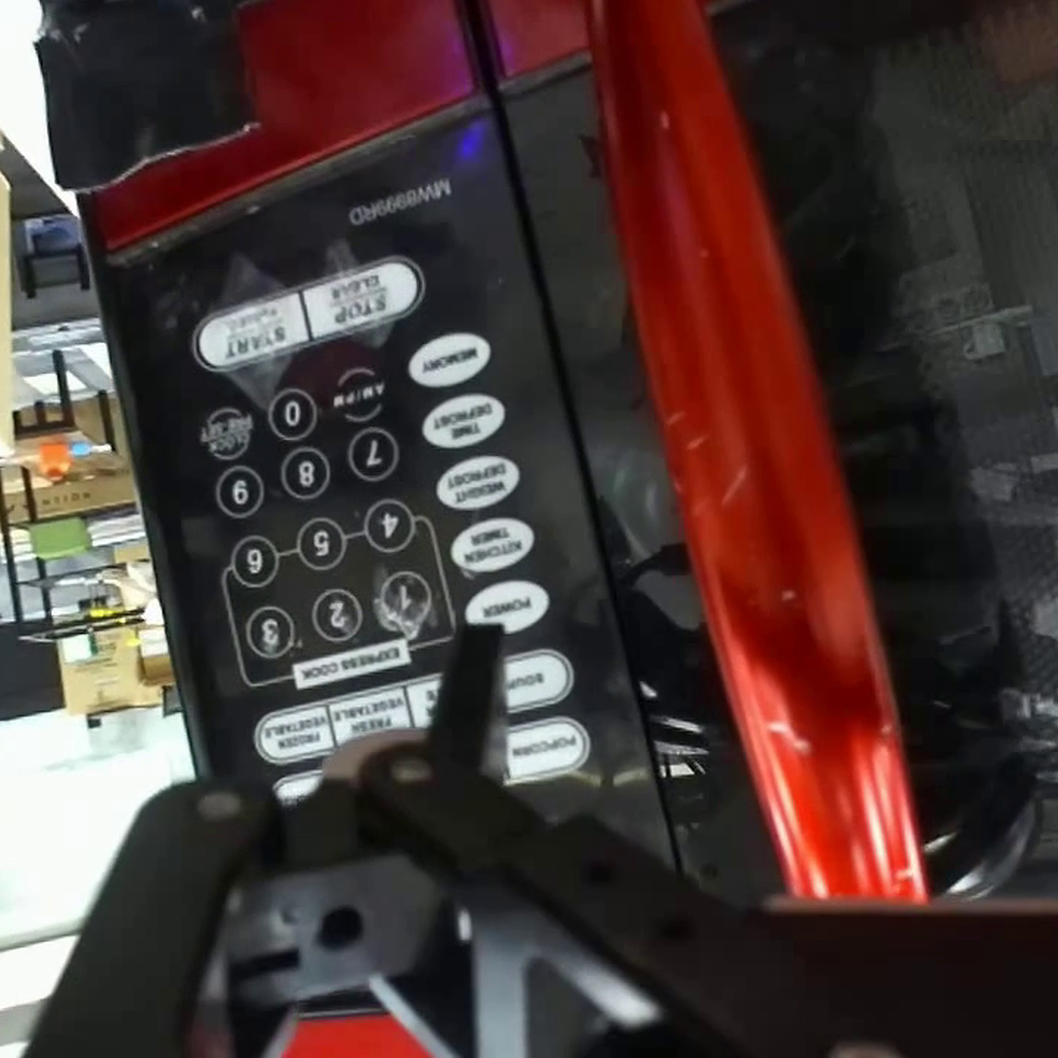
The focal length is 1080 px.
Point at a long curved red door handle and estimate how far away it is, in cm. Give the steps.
Location: (771, 533)
Endpoints: (671, 469), (830, 431)
Size in pixels = sqrt((830 - 671)**2 + (469 - 431)**2) = 163 px
True size ~ 2.5 cm
Distance from the camera = focal length * true size / size in pixels = 1080 * 2.5 / 163 = 16.6 cm
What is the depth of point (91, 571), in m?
2.946
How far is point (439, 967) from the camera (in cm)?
11.5
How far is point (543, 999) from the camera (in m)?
0.099
